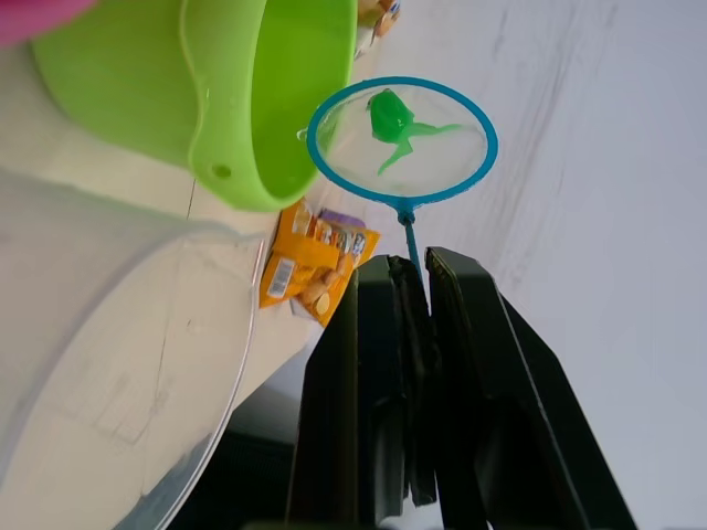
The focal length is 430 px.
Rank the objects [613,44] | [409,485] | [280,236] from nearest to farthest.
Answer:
[409,485] → [280,236] → [613,44]

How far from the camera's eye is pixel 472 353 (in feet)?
0.20

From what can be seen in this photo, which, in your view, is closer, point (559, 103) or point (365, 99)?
point (365, 99)

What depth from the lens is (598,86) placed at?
0.64 metres

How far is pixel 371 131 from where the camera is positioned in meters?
0.18

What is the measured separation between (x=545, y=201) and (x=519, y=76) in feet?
0.64

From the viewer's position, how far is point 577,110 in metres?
0.65

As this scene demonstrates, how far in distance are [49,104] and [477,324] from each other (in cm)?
19.7

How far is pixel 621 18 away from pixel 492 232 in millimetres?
356

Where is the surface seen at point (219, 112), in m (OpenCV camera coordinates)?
(-0.045, -0.050, 0.143)

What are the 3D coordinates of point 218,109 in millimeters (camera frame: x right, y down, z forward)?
(-45, -50, 142)

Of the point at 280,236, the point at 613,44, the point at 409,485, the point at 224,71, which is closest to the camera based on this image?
the point at 409,485

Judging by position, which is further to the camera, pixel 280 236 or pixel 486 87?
pixel 486 87

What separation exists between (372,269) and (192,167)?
4.23 inches

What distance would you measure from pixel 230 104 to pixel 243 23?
26mm

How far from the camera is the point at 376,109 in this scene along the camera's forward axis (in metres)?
0.19

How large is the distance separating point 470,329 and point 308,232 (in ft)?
1.32

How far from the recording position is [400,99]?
0.628 ft

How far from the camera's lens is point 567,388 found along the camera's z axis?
0.200ft

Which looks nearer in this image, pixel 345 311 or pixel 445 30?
pixel 345 311

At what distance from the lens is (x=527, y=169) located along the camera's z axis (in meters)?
0.67

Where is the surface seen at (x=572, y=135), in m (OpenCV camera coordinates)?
(0.333, -0.193, 0.655)

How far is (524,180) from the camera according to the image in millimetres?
673
